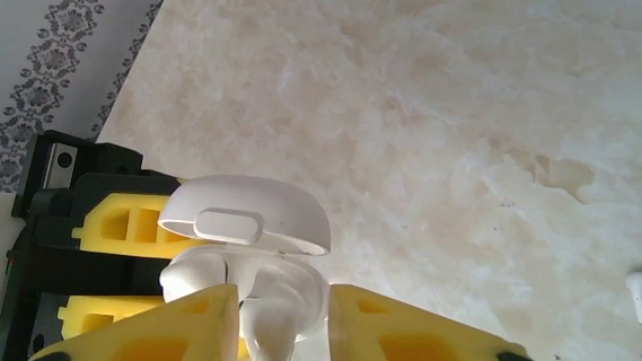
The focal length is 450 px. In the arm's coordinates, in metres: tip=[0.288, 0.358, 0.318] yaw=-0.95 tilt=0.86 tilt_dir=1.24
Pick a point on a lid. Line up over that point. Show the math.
Lid: at (266, 214)
Spot straight below the gripper: (500, 252)
Gap right in the image ≈ -0.013 m
Gap up in the image ≈ 0.020 m
Image right, in the arm's axes = (cos(yaw), sin(yaw)) = (cos(-0.95), sin(-0.95)) = (0.582, -0.813)
Image up, in the arm's axes = (-sin(yaw), cos(yaw)) = (0.813, 0.582)
Move = gap right × image right + gap up × image up = -0.013 × (0.582, -0.813) + 0.020 × (0.813, 0.582) = (0.009, 0.022) m
Goal = tip + move = (0.288, 0.358) + (0.009, 0.022) = (0.297, 0.380) m
Distance to move = √(0.009² + 0.022²) = 0.024 m
Lined up before the move (within 0.02 m)? 0.024 ≥ 0.02, so no
